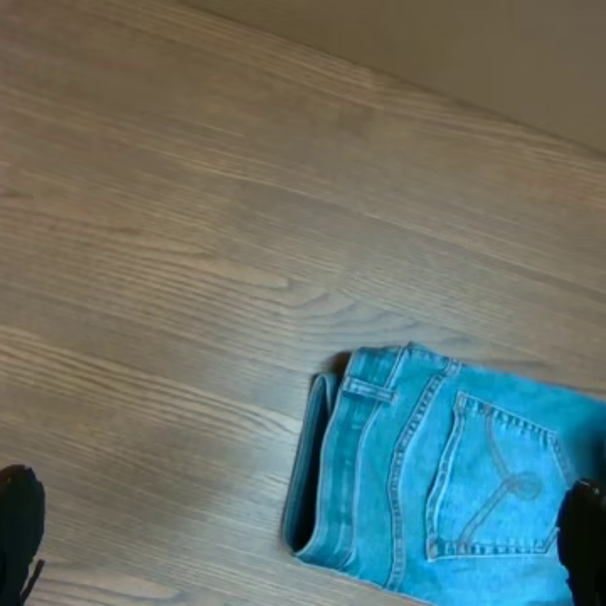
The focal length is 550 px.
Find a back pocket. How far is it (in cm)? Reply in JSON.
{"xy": [502, 480], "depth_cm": 49.6}
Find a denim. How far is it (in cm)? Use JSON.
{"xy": [450, 446], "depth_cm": 49.0}
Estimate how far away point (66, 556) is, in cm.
44.3
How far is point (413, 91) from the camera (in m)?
0.594
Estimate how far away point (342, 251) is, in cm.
54.0
